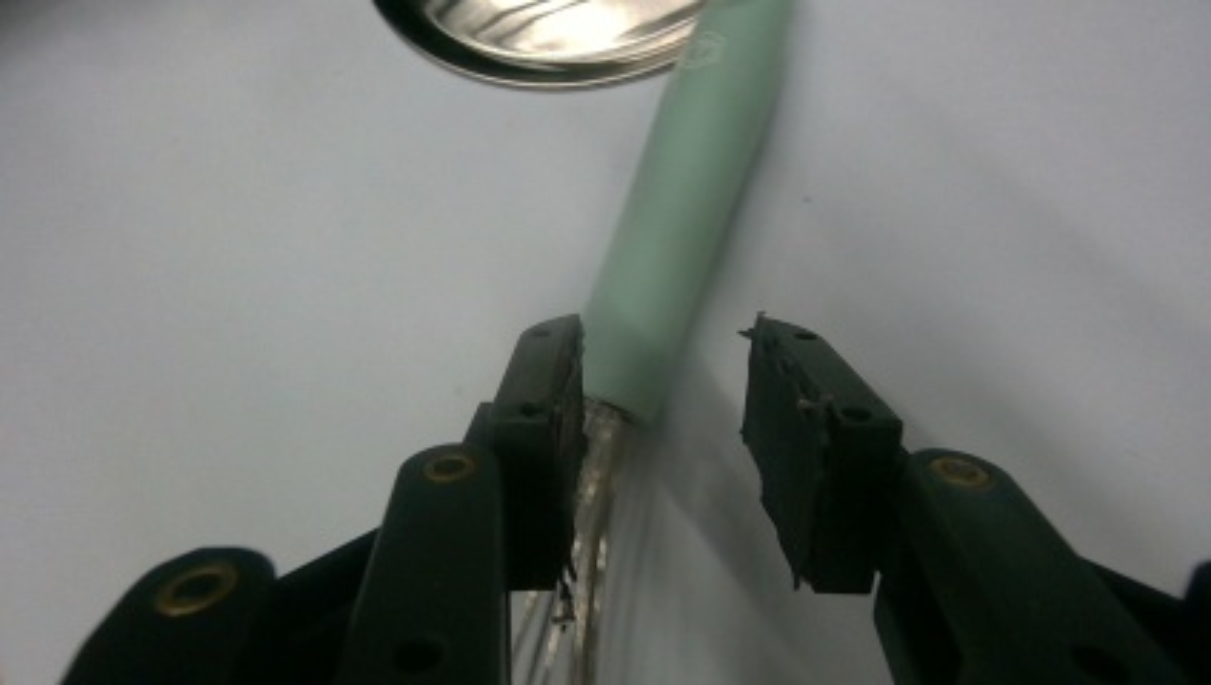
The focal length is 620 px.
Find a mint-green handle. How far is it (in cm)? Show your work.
Location: (704, 138)
Edges: (634, 180), (728, 215)
Span in pixels = sqrt((728 - 634)^2 + (215 - 180)^2) = 100 px
True span ≈ 2.3 cm
Depth = focal length * true span / span in pixels = 620 * 2.3 / 100 = 14.3 cm
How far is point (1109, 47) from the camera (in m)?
0.15
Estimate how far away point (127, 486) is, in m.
0.16
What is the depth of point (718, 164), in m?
0.14
